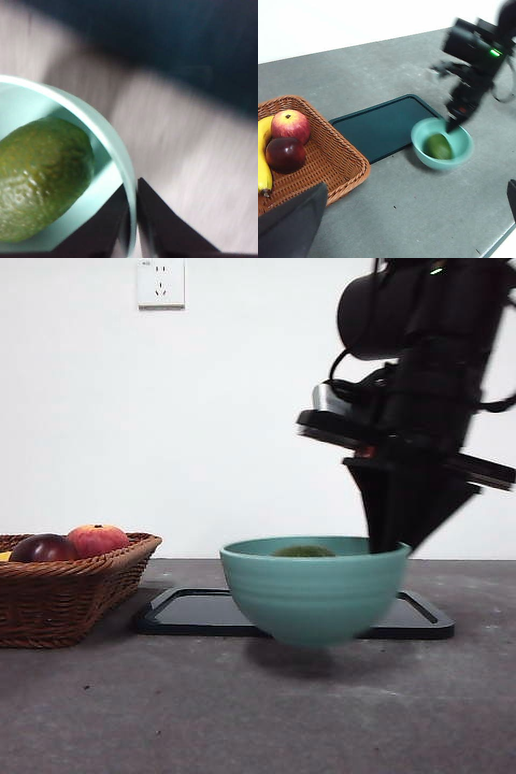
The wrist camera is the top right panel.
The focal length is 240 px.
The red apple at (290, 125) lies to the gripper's left.
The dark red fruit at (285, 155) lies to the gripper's left.
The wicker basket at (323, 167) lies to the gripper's left.
